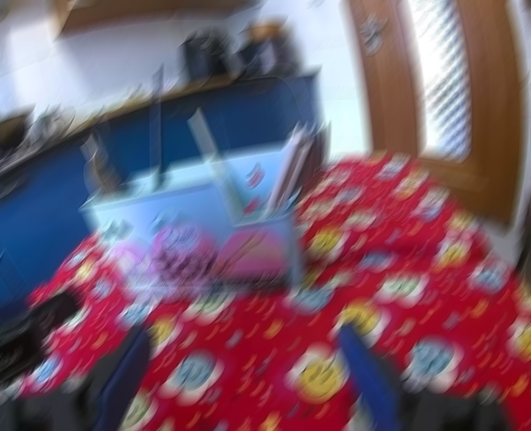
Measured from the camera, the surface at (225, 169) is 25.3 centimeters away.
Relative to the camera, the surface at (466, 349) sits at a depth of 13.4 centimeters.
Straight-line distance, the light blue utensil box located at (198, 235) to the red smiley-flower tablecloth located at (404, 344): 17.0 centimeters.
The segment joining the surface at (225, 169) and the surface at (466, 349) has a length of 24.3 centimeters.
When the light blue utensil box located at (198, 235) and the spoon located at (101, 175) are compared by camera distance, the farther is the spoon.
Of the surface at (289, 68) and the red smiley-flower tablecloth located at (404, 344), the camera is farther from the surface at (289, 68).
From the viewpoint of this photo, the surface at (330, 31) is 125.4 centimeters away.
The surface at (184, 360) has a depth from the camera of 17.7 centimeters.
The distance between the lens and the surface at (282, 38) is 129.5 centimeters.
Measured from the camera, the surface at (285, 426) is 12.2 centimeters away.
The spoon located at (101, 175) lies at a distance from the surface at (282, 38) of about 141.5 centimeters.
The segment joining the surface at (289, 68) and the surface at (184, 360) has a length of 148.9 centimeters.
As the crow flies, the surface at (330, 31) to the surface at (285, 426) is 163.0 centimeters.
